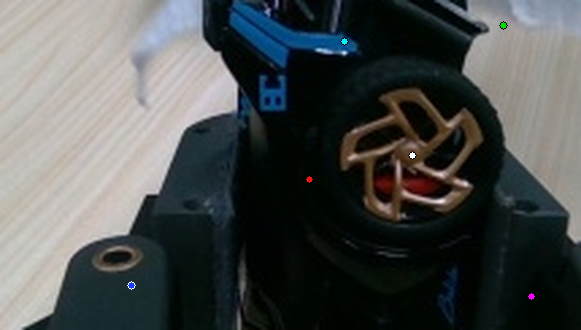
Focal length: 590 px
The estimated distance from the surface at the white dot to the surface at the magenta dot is 2.5 cm.
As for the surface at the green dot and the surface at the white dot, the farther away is the surface at the green dot.
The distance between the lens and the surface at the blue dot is 6.6 cm.
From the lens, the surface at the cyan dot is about 7.6 cm away.
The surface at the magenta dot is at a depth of 7.9 cm.
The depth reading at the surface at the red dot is 7.7 cm.
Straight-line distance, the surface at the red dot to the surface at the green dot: 24.6 cm.
